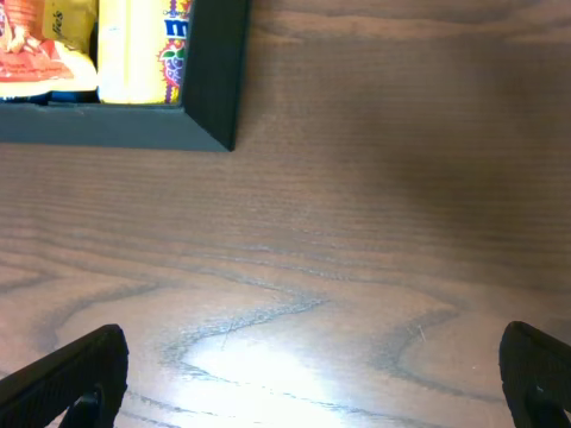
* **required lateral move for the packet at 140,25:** left
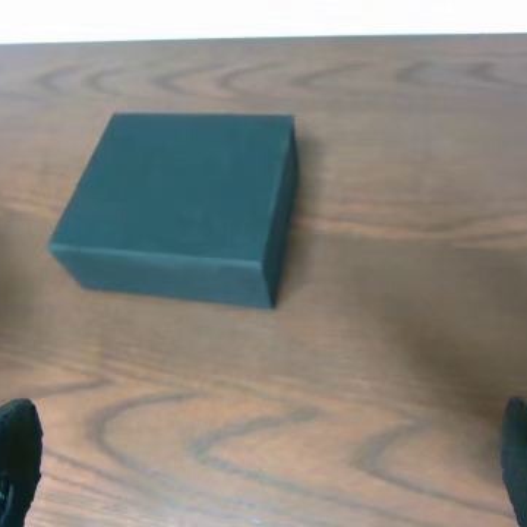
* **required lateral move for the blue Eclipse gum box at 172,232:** left
